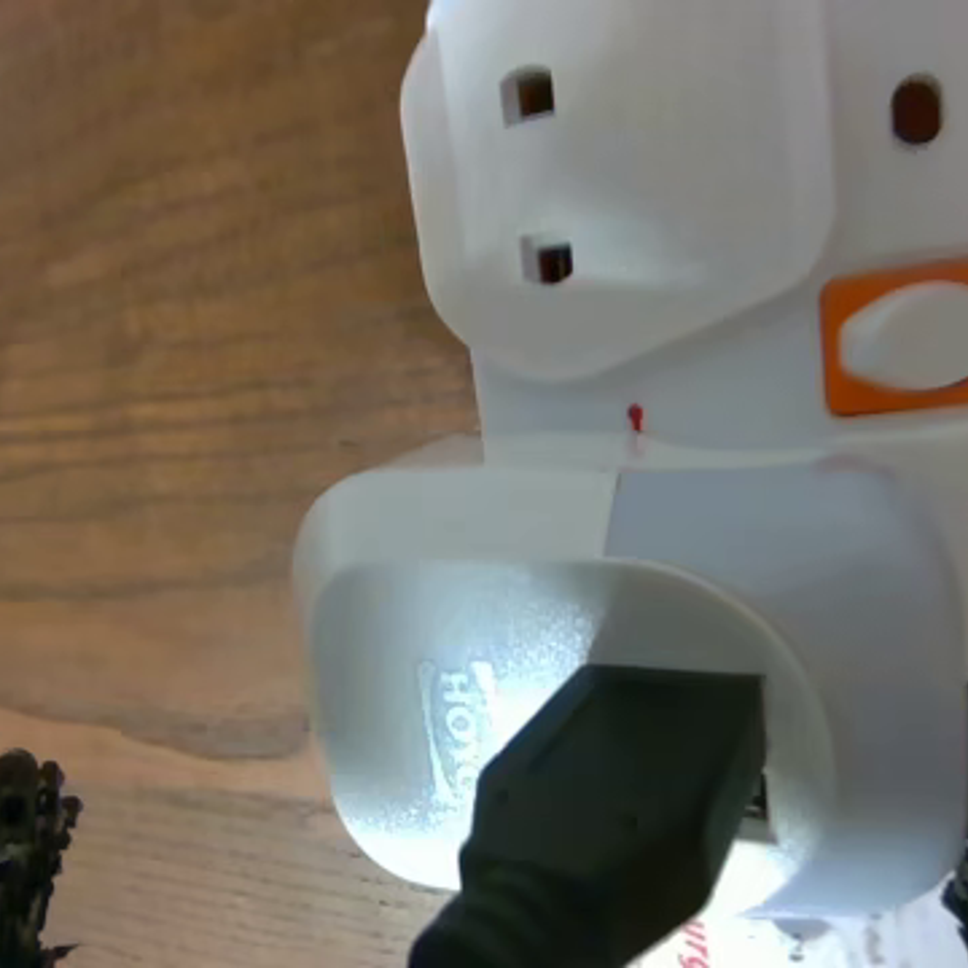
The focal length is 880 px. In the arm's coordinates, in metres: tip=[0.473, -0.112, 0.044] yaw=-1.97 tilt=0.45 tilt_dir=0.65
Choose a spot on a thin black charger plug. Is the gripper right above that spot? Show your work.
Thin black charger plug: pixel (617, 789)
Spot straight below the gripper: (455, 799)
Gap right in the picture ≈ 0.022 m
Gap up in the picture ≈ 0.021 m
Picture right, in the arm's axes = (cos(yaw), sin(yaw)) = (cos(-1.97), sin(-1.97)) = (-0.389, -0.921)
Picture up, in the arm's axes = (-sin(yaw), cos(yaw)) = (0.921, -0.389)
Move = gap right × picture right + gap up × picture up = 0.022 × (-0.389, -0.921) + 0.021 × (0.921, -0.389) = (0.011, -0.028) m
Target = tip + move = (0.473, -0.112) + (0.011, -0.028) = (0.484, -0.140) m
Length of the move = √(0.011² + (-0.028)²) = 0.030 m
Lined up (within 0.02 m)? 0.030 ≥ 0.02, so no
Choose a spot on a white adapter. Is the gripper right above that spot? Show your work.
White adapter: pixel (730, 178)
Spot straight below the gripper: (455, 799)
Gap right in the picture ≈ 0.021 m
Gap up in the picture ≈ 0.065 m
Picture right, in the arm's axes = (cos(yaw), sin(yaw)) = (cos(-1.97), sin(-1.97)) = (-0.389, -0.921)
Picture up, in the arm's axes = (-sin(yaw), cos(yaw)) = (0.921, -0.389)
Move = gap right × picture right + gap up × picture up = 0.021 × (-0.389, -0.921) + 0.065 × (0.921, -0.389) = (0.052, -0.045) m
Target = tip + move = (0.473, -0.112) + (0.052, -0.045) = (0.525, -0.157) m
Length of the move = √(0.052² + (-0.045)²) = 0.069 m
Lined up (within 0.02 m)? 0.069 ≥ 0.02, so no
